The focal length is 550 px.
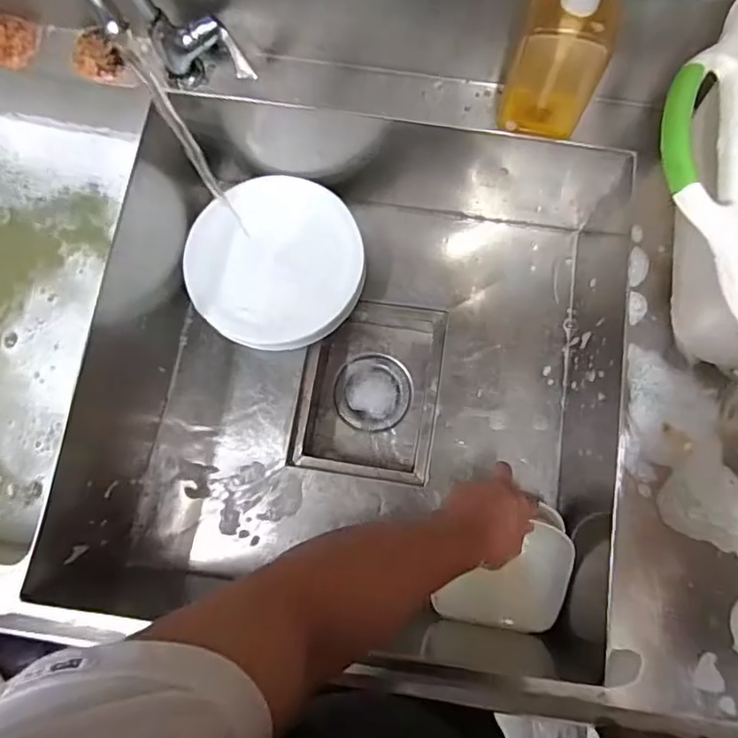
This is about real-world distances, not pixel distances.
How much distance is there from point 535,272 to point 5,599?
71.1 centimetres

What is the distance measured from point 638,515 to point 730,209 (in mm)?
289

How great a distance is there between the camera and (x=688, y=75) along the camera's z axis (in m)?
0.390

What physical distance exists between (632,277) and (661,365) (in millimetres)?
97

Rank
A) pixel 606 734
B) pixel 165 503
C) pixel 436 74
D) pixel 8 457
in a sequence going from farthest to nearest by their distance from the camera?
1. pixel 165 503
2. pixel 8 457
3. pixel 436 74
4. pixel 606 734

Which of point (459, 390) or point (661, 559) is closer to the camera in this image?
point (661, 559)

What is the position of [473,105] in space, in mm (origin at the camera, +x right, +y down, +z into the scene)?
(123, -302, 613)

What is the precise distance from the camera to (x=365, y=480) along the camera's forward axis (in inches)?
28.35

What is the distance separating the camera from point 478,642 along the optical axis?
63.2 cm

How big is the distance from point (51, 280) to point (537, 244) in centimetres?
64.4

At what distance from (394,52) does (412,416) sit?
1.551ft

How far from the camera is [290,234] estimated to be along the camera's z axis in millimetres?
750

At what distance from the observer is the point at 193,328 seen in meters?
0.790

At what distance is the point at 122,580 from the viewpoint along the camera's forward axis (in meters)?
0.721

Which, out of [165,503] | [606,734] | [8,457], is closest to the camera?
[606,734]

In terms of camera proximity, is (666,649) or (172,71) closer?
(666,649)

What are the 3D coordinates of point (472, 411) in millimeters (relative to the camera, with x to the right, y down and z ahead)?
(145, 55, 736)

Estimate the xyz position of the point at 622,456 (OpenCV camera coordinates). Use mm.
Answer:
(251, 85, 524)

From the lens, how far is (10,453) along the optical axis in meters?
0.671

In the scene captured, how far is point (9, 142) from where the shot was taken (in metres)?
0.744

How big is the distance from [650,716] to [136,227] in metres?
0.710

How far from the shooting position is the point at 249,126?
78.5 centimetres

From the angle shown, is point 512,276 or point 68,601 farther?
point 512,276
